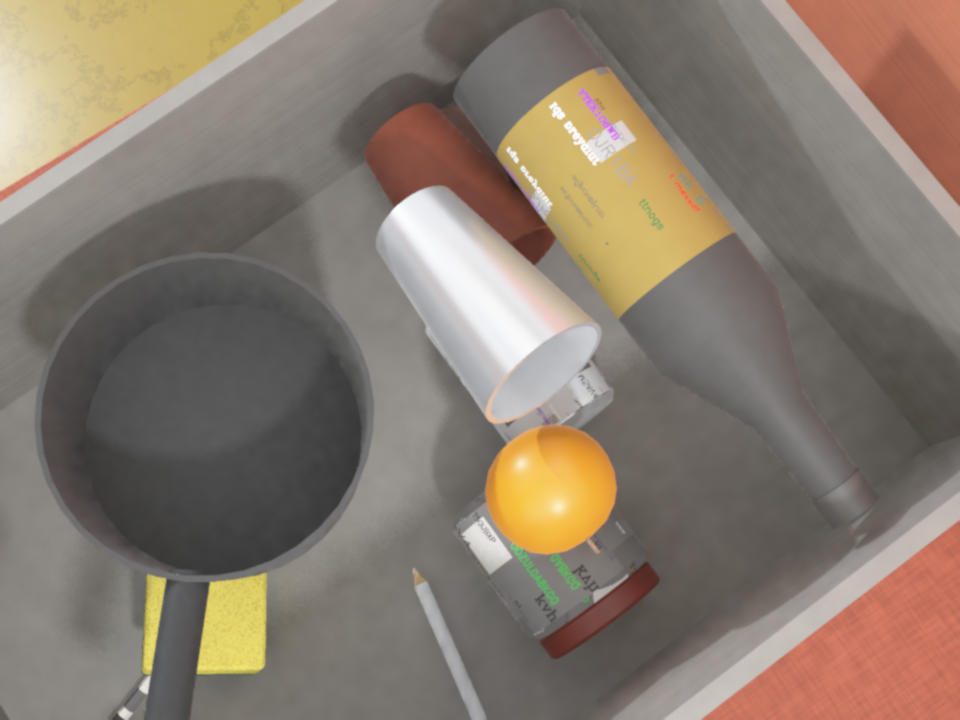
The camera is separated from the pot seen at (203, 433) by 70 cm.
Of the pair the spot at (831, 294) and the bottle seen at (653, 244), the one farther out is the spot at (831, 294).
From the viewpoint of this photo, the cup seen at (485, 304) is 59 cm away.
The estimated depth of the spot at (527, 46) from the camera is 61 cm.
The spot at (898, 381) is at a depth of 76 cm.
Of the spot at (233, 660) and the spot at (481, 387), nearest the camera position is the spot at (481, 387).
